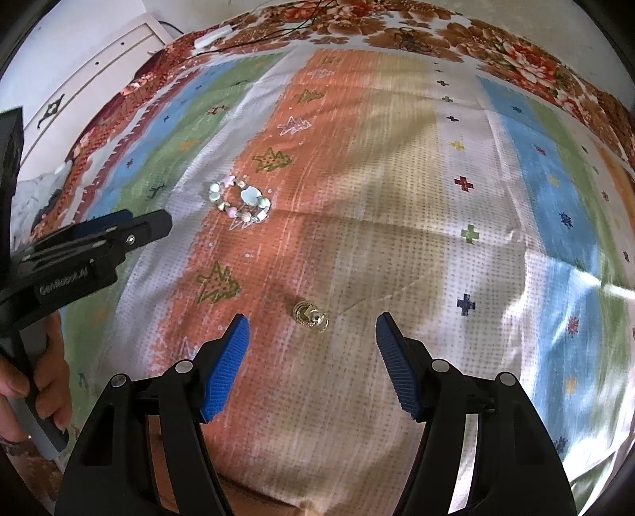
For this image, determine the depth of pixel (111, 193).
It's about 0.261 m away.
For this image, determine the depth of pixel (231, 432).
It's about 0.133 m away.
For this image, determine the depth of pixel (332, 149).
It's about 0.225 m away.
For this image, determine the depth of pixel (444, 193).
It's about 0.185 m away.
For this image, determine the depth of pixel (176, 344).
It's about 0.164 m away.
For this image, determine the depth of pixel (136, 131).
It's about 0.336 m away.
